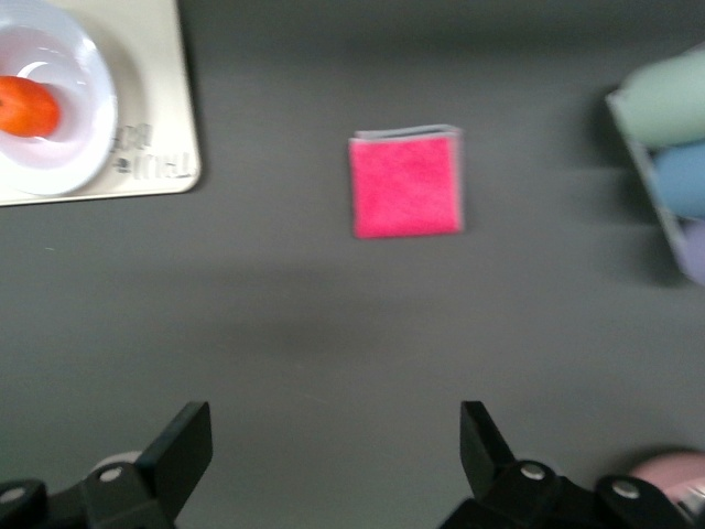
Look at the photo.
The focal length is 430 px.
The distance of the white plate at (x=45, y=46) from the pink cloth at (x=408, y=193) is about 47.9 cm.
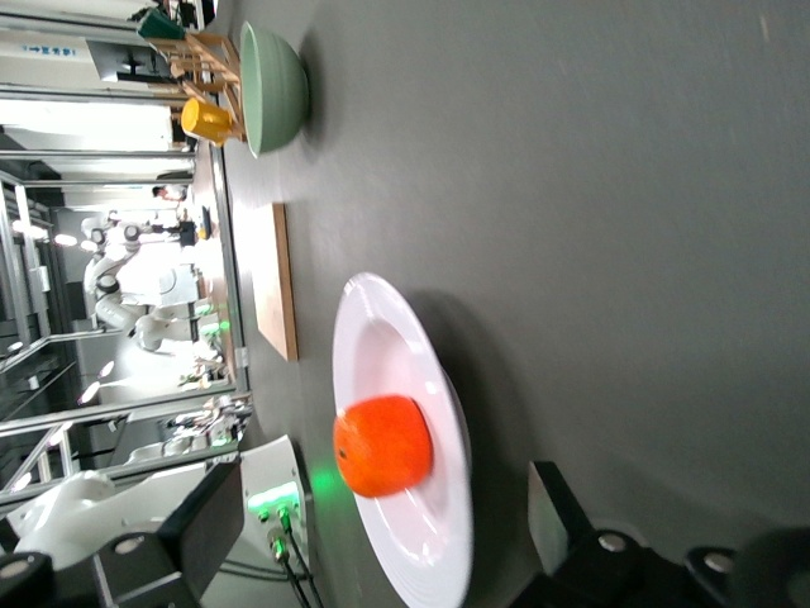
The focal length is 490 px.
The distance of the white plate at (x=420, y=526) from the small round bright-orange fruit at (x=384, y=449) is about 6.3 cm.
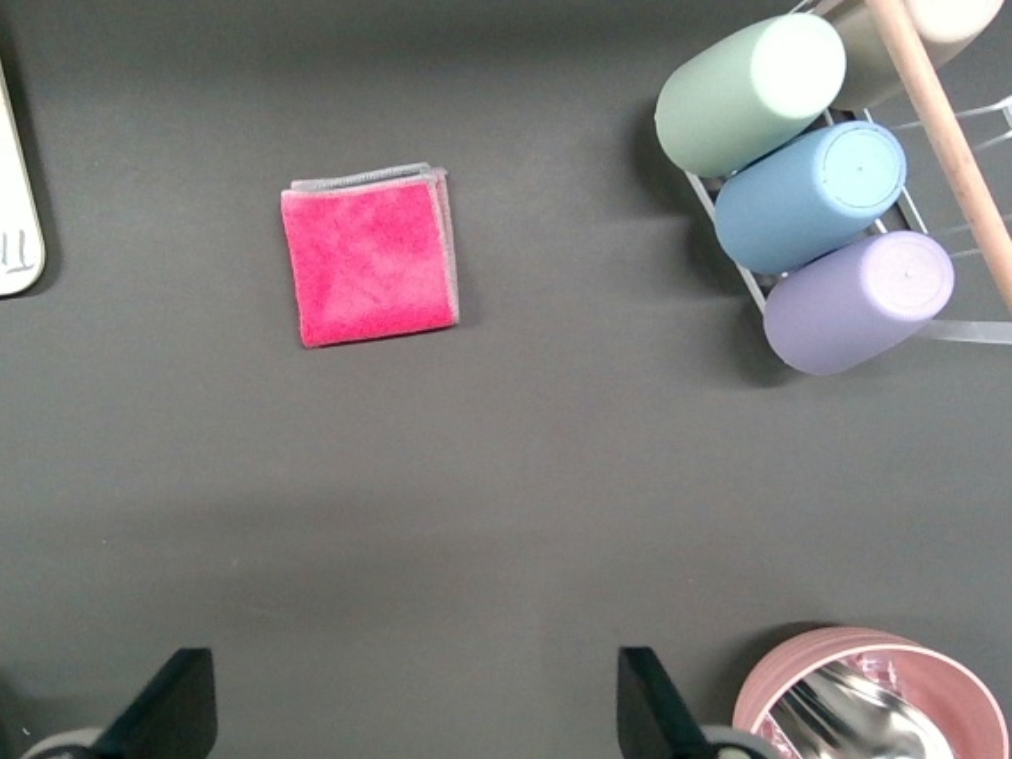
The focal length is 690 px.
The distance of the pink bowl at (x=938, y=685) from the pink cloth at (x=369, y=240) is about 55.3 cm.
